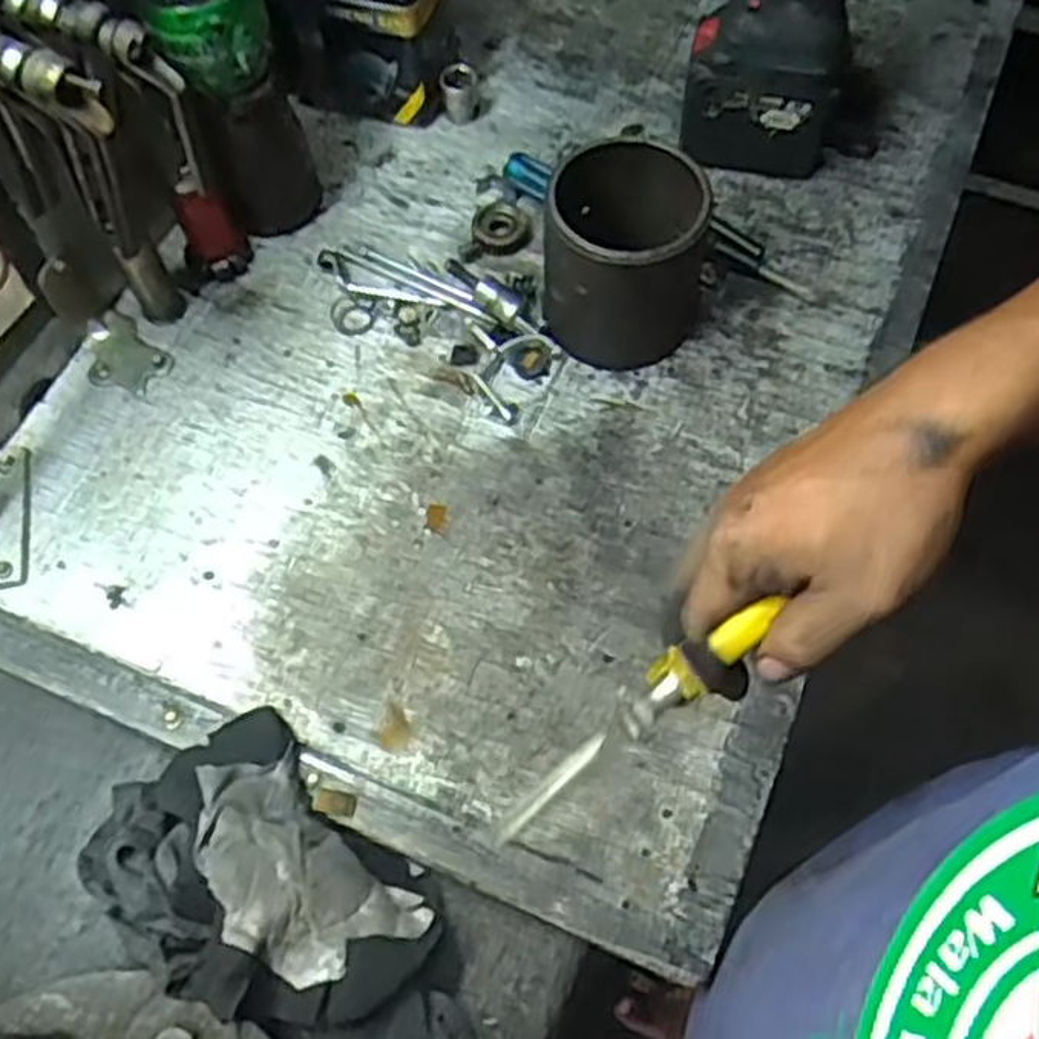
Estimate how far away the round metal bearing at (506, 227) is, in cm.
78.8
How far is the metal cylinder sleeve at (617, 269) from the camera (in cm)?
69.4
